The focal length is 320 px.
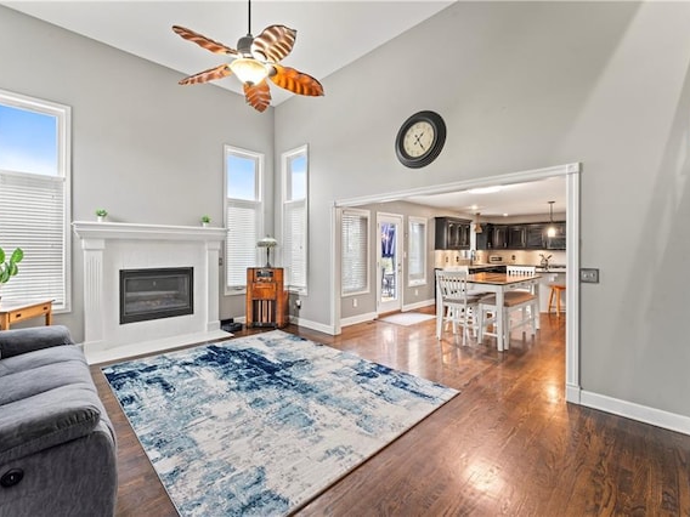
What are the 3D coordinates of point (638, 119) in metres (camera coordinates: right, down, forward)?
(2.27, -1.08, 2.58)

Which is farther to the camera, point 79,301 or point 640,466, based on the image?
point 79,301

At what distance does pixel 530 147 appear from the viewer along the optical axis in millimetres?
3114

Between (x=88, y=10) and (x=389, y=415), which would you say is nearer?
(x=389, y=415)

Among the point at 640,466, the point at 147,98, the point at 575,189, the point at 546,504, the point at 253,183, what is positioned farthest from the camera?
the point at 253,183

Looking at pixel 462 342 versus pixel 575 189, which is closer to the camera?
pixel 575 189

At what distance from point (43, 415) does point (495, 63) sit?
14.2 ft

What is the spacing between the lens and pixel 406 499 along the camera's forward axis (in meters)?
1.72

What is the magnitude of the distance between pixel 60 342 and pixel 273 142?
15.3 feet

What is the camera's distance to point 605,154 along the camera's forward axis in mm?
2733

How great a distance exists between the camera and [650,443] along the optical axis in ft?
7.51

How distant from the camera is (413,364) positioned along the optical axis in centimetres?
373

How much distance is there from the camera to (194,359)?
3.74 metres

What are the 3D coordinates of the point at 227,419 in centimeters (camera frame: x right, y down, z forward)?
(-91, 125, 245)

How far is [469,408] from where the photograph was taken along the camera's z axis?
2724mm

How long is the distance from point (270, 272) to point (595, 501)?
4587 millimetres

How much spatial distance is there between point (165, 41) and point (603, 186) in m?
5.28

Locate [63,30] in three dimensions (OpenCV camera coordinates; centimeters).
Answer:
(-351, -284, 385)

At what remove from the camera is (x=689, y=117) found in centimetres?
239

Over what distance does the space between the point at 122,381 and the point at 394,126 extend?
4.28 metres

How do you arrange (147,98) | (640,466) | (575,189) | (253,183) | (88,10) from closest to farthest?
(640,466) → (575,189) → (88,10) → (147,98) → (253,183)

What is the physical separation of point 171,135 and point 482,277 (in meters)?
5.29

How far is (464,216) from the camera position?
921 cm
